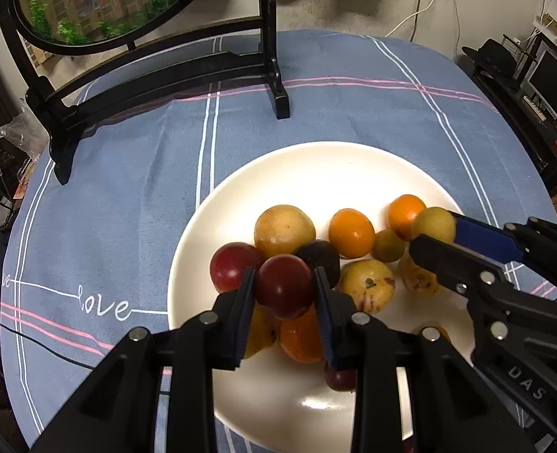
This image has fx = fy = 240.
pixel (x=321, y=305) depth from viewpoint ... 9 cm
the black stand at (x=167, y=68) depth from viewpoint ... 23 cm
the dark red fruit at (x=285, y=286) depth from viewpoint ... 10 cm
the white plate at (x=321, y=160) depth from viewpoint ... 20 cm
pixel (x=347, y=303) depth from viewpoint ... 9 cm
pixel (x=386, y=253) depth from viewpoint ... 17 cm
